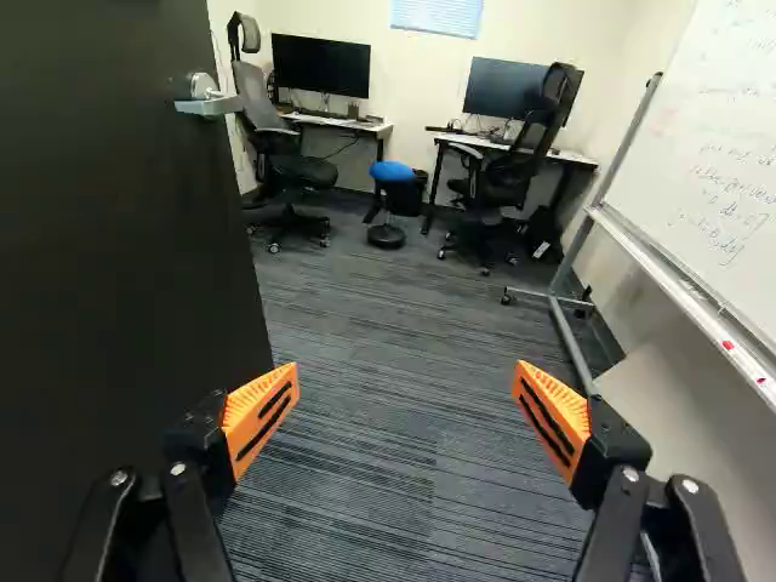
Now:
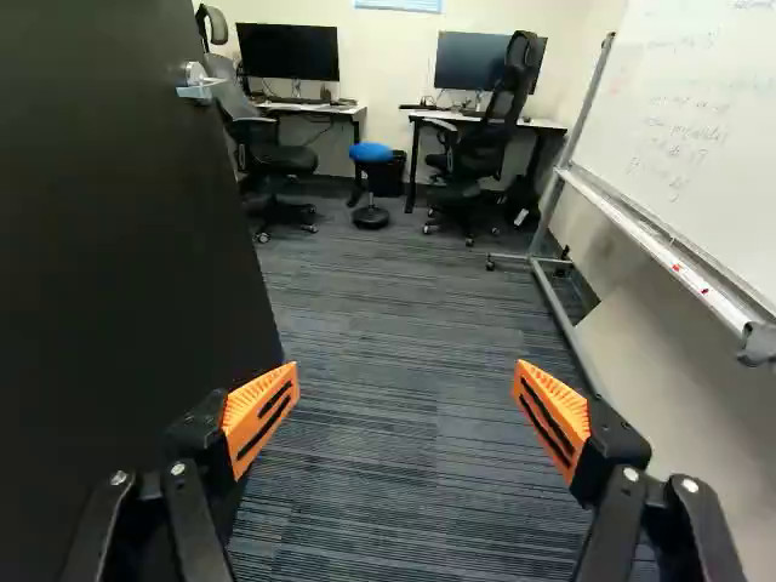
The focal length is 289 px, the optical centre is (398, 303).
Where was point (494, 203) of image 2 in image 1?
[513, 231]
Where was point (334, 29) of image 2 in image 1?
[367, 47]
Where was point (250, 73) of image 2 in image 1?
[280, 83]
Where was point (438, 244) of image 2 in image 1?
[452, 271]
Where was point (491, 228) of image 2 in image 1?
[509, 258]
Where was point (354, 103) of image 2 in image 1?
[380, 121]
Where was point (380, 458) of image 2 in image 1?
[366, 519]
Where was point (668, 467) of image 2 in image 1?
hidden
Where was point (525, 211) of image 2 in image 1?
[546, 244]
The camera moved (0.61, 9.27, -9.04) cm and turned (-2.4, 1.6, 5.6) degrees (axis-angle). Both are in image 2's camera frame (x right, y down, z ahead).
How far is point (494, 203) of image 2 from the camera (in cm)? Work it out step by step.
Match in image 1: (513, 231)
Lens distortion: small
Without the rotation = (513, 231) rotated by (2.4, -1.6, -5.6) degrees = (497, 208)
Parallax in y = 208 - 203 = 5 px, too small to triangulate
Estimated depth ≈ 295.5 cm
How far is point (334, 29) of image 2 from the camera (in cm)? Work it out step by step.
Match in image 1: (367, 47)
Lens distortion: small
Without the rotation = (367, 47) rotated by (2.4, -1.6, -5.6) degrees = (331, 28)
Parallax in x = 331 - 334 = -3 px, too small to triangulate
Estimated depth ≈ 217.0 cm
